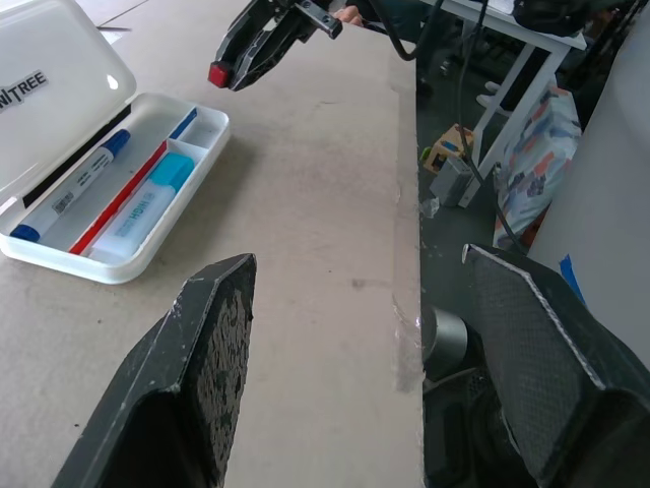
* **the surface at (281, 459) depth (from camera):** 19.0 centimeters.
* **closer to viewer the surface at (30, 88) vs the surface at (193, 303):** The surface at (193, 303).
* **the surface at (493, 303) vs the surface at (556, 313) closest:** The surface at (556, 313).
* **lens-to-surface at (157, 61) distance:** 41.9 centimeters.
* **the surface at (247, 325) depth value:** 9.6 centimeters.
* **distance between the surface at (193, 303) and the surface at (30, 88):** 26.3 centimeters.
